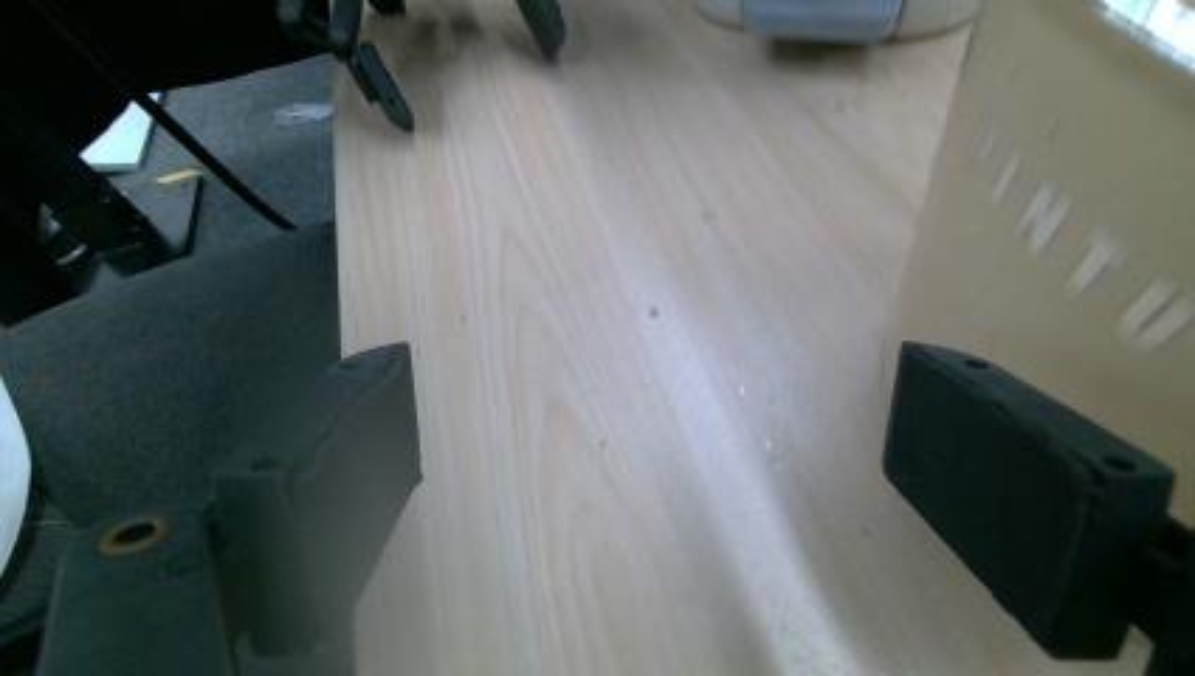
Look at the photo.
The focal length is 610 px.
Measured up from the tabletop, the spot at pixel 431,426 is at zero millimetres.
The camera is one hundred eighty millimetres above the tabletop.
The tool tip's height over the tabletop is eighty-three millimetres.
